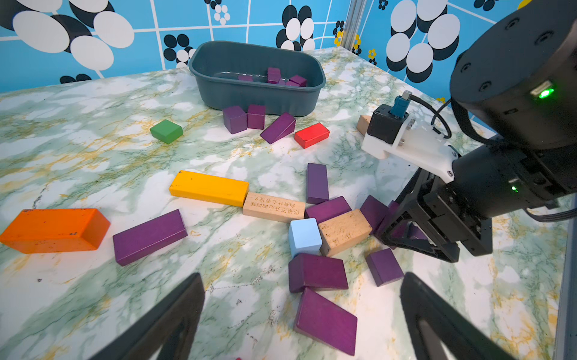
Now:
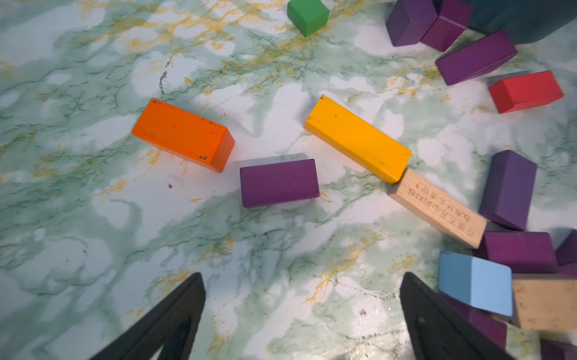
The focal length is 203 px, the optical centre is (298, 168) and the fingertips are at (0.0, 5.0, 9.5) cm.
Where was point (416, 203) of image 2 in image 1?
[257, 209]
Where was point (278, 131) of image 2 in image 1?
[150, 204]
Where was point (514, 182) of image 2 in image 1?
[315, 177]
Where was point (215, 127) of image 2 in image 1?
[85, 211]
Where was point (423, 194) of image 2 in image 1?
[261, 202]
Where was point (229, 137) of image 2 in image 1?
[103, 218]
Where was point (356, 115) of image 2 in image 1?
[207, 174]
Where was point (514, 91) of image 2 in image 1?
[303, 136]
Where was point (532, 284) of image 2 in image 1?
[329, 221]
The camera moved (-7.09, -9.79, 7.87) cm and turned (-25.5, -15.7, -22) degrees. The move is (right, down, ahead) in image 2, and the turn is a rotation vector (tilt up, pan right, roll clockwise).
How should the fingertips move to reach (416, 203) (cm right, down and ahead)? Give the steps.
Match in image 1: (257, 209)
Lens distortion: small
Corrected for the turn = (257, 209) rotated by (25.5, 15.7, 22) degrees = (318, 111)
Parallax in x = 318 - 416 = -98 px
Pixels from centre = 318 - 298 = 20 px
Depth = (focal length * move right - pixels from centre * move ahead) / parallax = (203 * (-7.09) - 20 * 7.87) / (-98) = (-1439.27 - 157.4) / (-98) = -1596.67 / (-98) = 16.3 cm
Right of the camera ~ 9.5 cm
Down from the camera ~ 2.6 cm
From the fingertips = (right, down, depth) - fingertips = (9.5, 2.6, 16.3) - (0.0, 5.0, 9.5) = (9.5, -2.4, 6.8) cm
Would the fingertips close on that exact spot? no
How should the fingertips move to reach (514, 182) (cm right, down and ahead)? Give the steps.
Match in image 1: (315, 177)
Lens distortion: small
Corrected for the turn = (315, 177) rotated by (25.5, 15.7, 22) degrees = (391, 100)
Parallax in x = 391 - 514 = -123 px
Pixels from centre = 391 - 298 = 93 px
Depth = (focal length * move right - pixels from centre * move ahead) / parallax = (203 * (-7.09) - 93 * 7.87) / (-123) = (-1439.27 - 731.91) / (-123) = -2171.18 / (-123) = 17.7 cm
Right of the camera = (x - centre x) * depth / focal length = (514 - 298) * 17.7 / 203 = 18.8 cm
Down from the camera = (y - centre y) * depth / focal length = (182 - 168) * 17.7 / 203 = 1.2 cm
From the fingertips = (right, down, depth) - fingertips = (18.8, 1.2, 17.7) - (0.0, 5.0, 9.5) = (18.8, -3.8, 8.2) cm
Would the fingertips close on that exact spot? no
